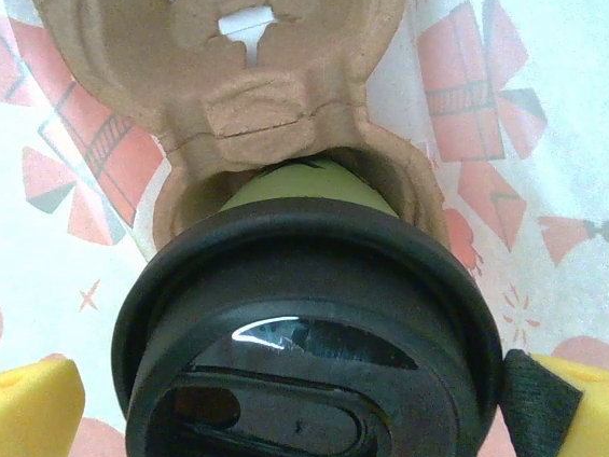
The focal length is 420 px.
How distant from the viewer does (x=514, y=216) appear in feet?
0.678

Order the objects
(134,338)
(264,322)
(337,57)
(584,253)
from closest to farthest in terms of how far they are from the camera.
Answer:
(264,322) < (134,338) < (337,57) < (584,253)

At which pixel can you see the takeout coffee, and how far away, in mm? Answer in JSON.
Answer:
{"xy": [307, 391], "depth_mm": 78}

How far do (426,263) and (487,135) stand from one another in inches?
4.83

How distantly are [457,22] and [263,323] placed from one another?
14.9cm

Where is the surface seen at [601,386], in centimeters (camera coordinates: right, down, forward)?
(5.2, 2.8, 7.6)

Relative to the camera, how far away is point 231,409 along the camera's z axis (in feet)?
0.280

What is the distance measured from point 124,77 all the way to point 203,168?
0.041m

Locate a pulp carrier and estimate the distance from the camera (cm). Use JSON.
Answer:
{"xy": [259, 122], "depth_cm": 14.8}

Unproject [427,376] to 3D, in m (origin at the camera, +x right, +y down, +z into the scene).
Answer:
(0.022, 0.027, 0.078)

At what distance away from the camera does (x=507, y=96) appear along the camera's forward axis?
179mm

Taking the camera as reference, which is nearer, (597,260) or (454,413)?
(454,413)

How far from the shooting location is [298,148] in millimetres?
151

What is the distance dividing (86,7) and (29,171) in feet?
0.316

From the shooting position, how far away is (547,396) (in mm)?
83

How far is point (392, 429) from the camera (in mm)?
83

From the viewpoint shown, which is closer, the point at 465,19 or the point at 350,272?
the point at 350,272

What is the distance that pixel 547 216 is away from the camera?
207 mm

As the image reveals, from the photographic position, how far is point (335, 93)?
0.146 meters
